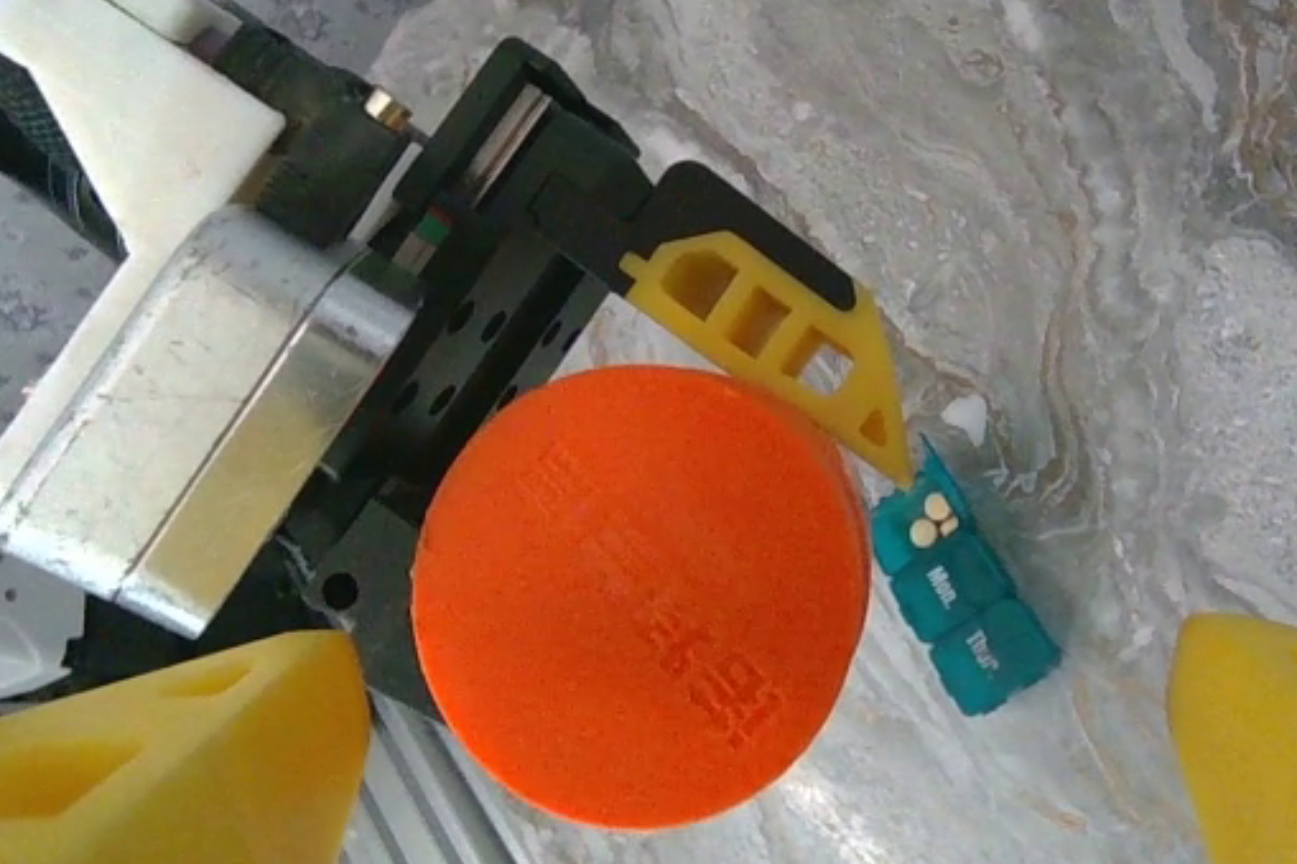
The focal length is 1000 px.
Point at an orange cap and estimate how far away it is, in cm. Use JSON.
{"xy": [640, 574], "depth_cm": 10.7}
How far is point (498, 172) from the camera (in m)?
0.17
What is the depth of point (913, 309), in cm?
43.9
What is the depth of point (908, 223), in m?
0.45
